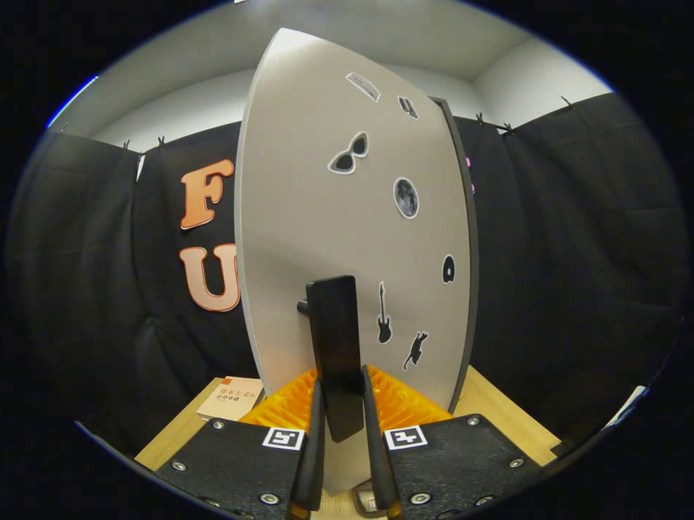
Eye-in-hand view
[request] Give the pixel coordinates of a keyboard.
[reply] Can't see any keyboard
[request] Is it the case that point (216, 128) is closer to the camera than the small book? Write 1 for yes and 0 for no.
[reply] 0
